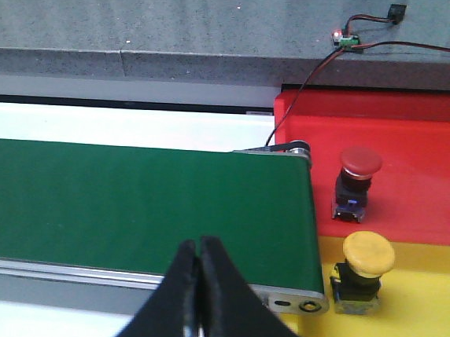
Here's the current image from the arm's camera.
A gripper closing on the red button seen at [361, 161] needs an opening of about 4 cm.
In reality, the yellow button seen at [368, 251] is 4 cm wide.
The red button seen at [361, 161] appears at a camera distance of 37 cm.
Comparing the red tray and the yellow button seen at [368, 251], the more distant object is the red tray.
